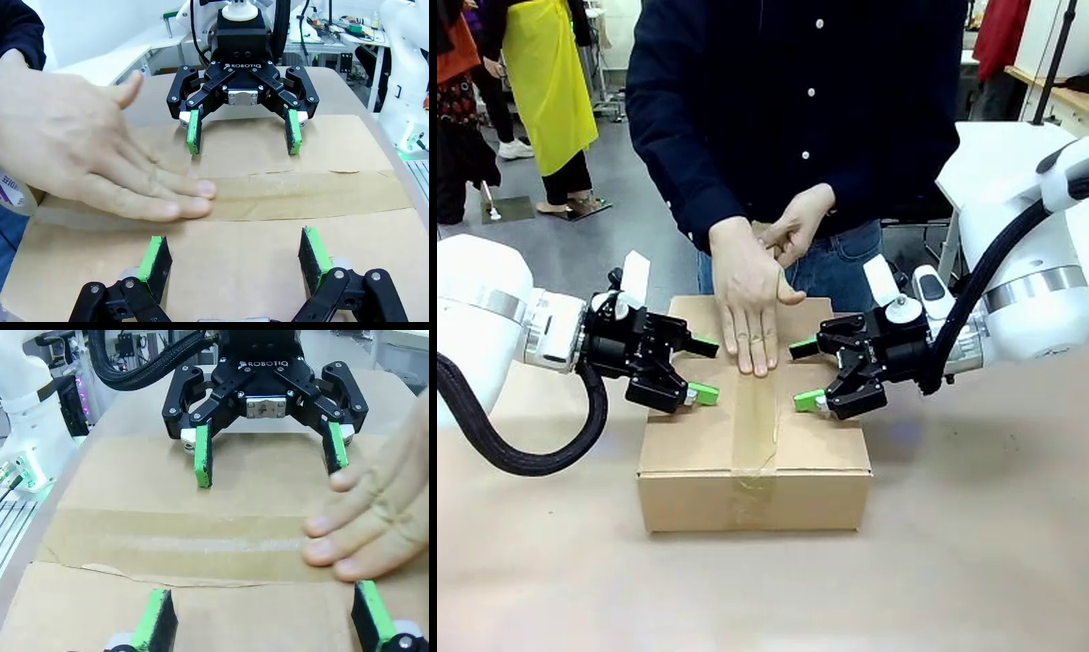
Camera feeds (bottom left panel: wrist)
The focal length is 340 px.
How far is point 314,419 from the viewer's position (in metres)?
0.251

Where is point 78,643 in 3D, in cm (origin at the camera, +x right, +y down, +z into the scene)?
(-6.7, 7.2, 14.6)

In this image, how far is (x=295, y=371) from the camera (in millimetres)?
252

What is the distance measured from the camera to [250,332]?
23.5cm

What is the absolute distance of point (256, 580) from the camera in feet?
0.594

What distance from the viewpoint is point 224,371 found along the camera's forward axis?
26.1 cm

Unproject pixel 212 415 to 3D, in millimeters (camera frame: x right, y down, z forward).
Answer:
(-2, -56, 250)

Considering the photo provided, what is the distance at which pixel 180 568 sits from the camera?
0.189 metres

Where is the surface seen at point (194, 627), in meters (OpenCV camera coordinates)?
(-0.010, 0.064, 0.154)

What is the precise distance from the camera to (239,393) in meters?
0.253

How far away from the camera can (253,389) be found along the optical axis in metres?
0.255

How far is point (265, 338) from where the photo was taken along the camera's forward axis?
0.785ft
